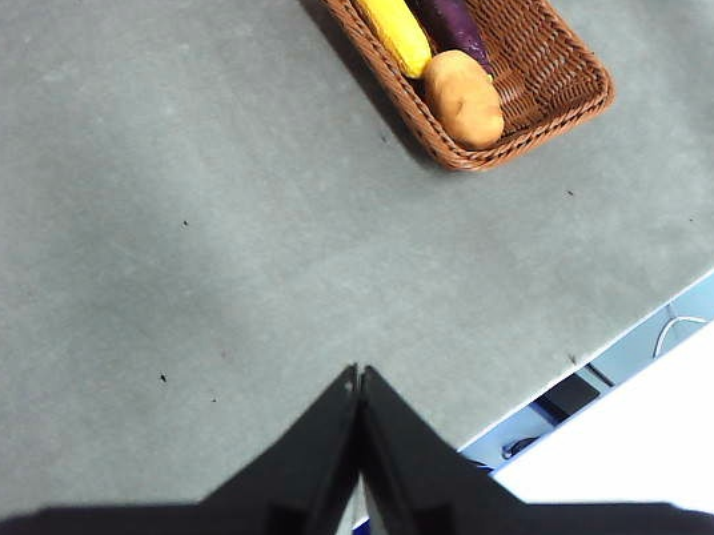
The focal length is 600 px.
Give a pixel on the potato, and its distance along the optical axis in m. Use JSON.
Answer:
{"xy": [464, 99], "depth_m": 0.510}

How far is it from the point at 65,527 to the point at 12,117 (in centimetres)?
50.1

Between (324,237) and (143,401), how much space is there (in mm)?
182

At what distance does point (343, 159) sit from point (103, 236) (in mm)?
202

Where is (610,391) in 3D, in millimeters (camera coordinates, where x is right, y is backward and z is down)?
(204, -489, 100)

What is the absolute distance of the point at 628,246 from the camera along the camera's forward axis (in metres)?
0.548

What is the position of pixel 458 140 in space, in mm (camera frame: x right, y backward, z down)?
(87, -514, -108)

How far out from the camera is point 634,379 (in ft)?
1.639

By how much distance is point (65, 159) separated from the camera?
46.7 centimetres

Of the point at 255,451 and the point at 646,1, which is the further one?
the point at 646,1

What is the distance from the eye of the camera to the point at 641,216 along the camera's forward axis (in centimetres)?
56.5

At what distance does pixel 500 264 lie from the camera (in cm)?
51.3

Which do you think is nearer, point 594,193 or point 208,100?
point 208,100

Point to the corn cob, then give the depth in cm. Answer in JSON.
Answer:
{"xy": [386, 13], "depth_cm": 53.9}

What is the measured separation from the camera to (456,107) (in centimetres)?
51.0

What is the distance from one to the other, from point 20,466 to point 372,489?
0.358 meters

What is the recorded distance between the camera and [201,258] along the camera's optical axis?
1.504ft

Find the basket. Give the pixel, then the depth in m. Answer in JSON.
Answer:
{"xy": [549, 71], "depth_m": 0.575}

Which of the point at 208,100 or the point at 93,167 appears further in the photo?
the point at 208,100

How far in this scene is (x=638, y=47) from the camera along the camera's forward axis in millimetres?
654
